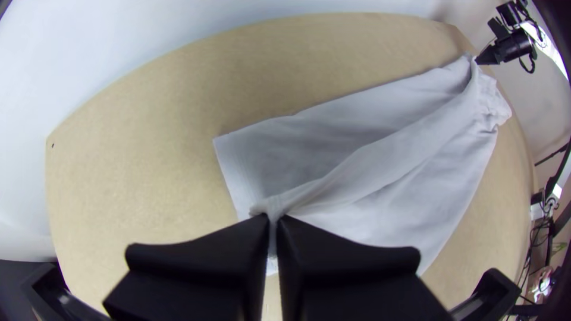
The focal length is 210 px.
[request] pixel column 117, row 279 or pixel column 433, row 124 nearer to camera
Format: JSON
[reply] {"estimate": "pixel column 117, row 279"}
[request] pixel column 397, row 40 or the t-shirt at column 368, row 173 nearer to camera
Format: JSON
[reply] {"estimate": "t-shirt at column 368, row 173"}
[request] pixel column 175, row 267 or pixel column 97, row 198 nearer to camera
Format: JSON
[reply] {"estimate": "pixel column 175, row 267"}
[request] Depth of pixel column 125, row 143 from the viewer? Give it in inches. Format: JSON
[reply] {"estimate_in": 6.7}
[request] how far is it pixel column 397, row 40 to pixel column 117, row 279
Give it in inches. Format: JSON
[reply] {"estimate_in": 19.9}
[request] Camera distance of pixel column 178, row 139? Give it in inches. Format: JSON
[reply] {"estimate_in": 6.9}
[request] Please determine how far apart the t-shirt at column 368, row 173 and pixel column 97, row 198 are. Give it in inches. Format: JSON
[reply] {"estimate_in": 10.5}
